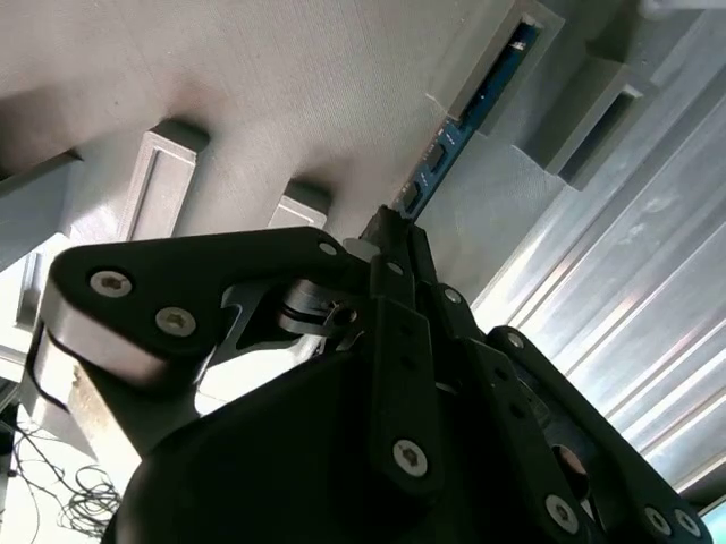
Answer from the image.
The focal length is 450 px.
Relative to the camera, is the surface at <245, 244> farther off than the surface at <178, 376>?
Answer:
yes
Depth-wise, how much farther is the surface at <439, 230> than the grey holder tray at pixel <475, 66> in millimeters?
Answer:
By about 49 mm.
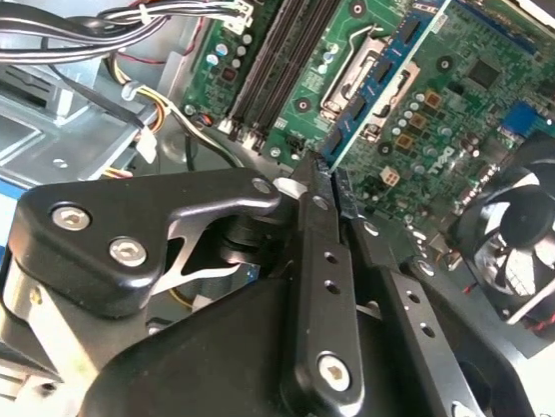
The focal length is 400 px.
Relative to the camera, is the black fan at pixel <536, 237> farther off than the green motherboard at pixel <442, 97>?
Answer:
no
Depth-wise, how much farther is the surface at <43, 142> than the surface at <395, 360> in millimeters?
Answer:
By about 116 mm.
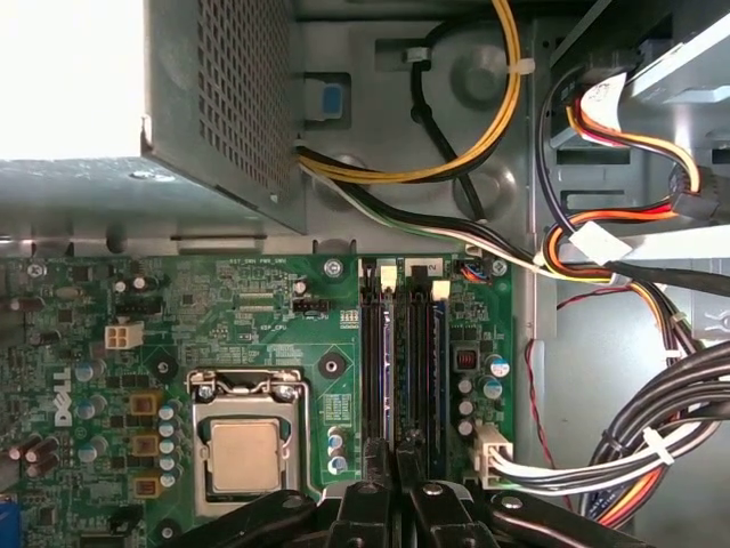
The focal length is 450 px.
Depth-wise, how much farther is the green motherboard at pixel <245, 301> than the surface at <593, 65> in millimeters?
Answer:
By about 64 mm.
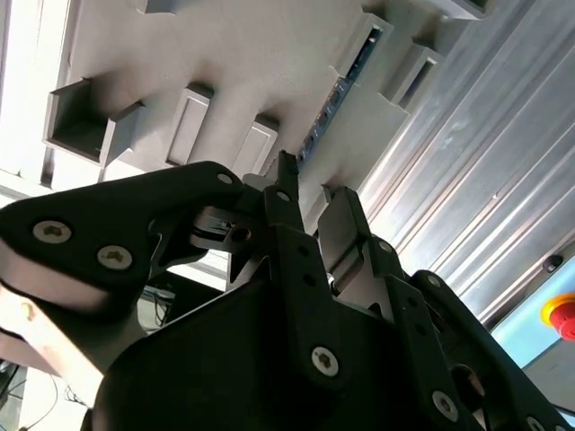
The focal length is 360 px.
Depth-wise, how much farther is the surface at <181, 272> than the surface at <423, 317> in millimeters?
Answer:
By about 223 mm.
